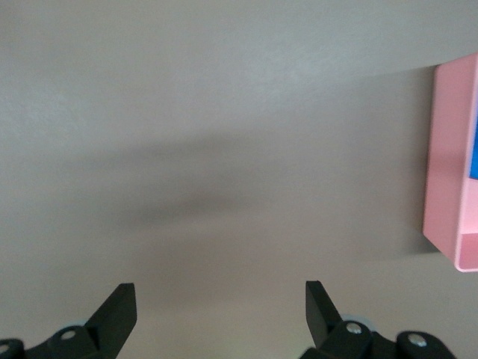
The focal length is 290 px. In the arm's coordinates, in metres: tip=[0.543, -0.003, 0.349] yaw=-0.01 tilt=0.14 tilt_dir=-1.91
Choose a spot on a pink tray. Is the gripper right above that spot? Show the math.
Pink tray: pixel (450, 224)
Spot straight below the gripper: (241, 164)
Offset right in the picture ≈ 0.328 m
Offset up in the picture ≈ -0.080 m
Picture right, in the arm's axes = (cos(yaw), sin(yaw)) = (cos(-0.01), sin(-0.01)) = (1.000, -0.010)
Picture up, in the arm's axes = (-sin(yaw), cos(yaw)) = (0.010, 1.000)
Move = offset right · picture right + offset up · picture up = 0.328 · (1.000, -0.010) + (-0.080) · (0.010, 1.000) = (0.327, -0.083) m
Goal = tip + move = (0.543, -0.003) + (0.327, -0.083) = (0.870, -0.086) m
Length of the move = √(0.327² + (-0.083)²) = 0.337 m
Lined up (within 0.02 m)? 0.337 ≥ 0.02, so no
